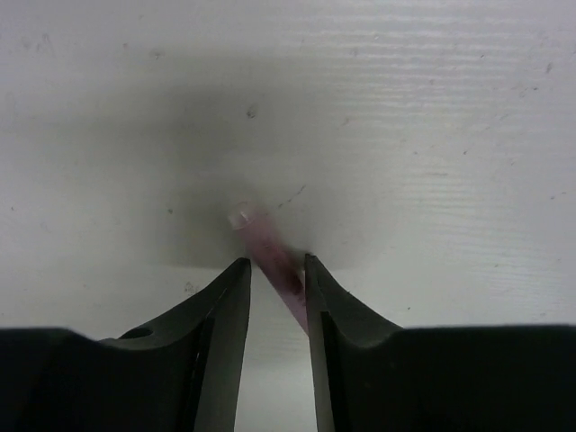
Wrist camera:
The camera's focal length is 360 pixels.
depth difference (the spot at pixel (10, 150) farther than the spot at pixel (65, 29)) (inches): 0.8
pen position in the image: (269, 245)
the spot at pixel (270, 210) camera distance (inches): 5.5
